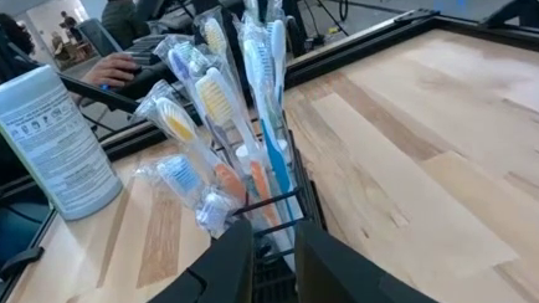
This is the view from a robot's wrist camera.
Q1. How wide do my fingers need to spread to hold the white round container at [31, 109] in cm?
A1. 10.1

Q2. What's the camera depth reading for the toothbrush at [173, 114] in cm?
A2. 22.8

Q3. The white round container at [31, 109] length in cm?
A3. 21.2

